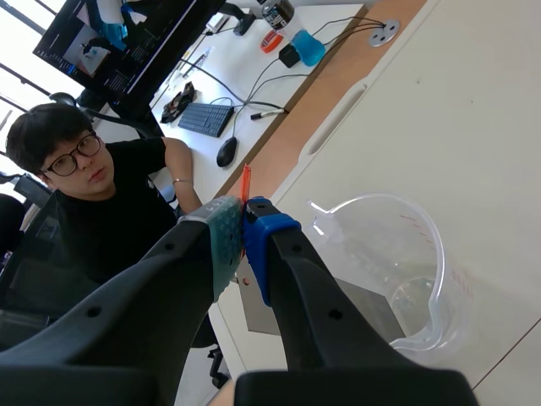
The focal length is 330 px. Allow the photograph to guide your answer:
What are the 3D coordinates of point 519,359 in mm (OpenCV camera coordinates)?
(142, 92, 189)

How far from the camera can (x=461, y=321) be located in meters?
0.216

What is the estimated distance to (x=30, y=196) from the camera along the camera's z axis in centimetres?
265.2

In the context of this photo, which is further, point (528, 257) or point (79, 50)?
point (79, 50)

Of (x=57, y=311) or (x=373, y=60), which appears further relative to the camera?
(x=57, y=311)

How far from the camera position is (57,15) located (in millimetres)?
1034

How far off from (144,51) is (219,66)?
339mm

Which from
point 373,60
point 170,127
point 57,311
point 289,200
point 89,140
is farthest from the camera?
point 170,127

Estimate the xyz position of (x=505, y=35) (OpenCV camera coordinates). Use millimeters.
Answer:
(204, -147, 288)

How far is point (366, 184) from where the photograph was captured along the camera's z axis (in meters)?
0.318

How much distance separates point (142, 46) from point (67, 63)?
9.97 inches

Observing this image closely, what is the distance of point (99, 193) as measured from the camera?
3.009 ft

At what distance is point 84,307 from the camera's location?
0.065m

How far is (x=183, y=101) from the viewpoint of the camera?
145.9 centimetres

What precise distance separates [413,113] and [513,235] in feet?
0.490

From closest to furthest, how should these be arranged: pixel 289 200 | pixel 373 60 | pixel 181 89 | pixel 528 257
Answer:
pixel 528 257
pixel 289 200
pixel 373 60
pixel 181 89

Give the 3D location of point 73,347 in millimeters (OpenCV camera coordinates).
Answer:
(-34, 24, 54)

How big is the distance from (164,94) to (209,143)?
88.7 cm

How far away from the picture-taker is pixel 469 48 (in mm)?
308

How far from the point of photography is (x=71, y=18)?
104.9cm

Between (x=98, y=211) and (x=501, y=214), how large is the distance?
97.8 cm

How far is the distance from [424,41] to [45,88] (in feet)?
11.269

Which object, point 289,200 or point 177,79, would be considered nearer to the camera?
point 289,200
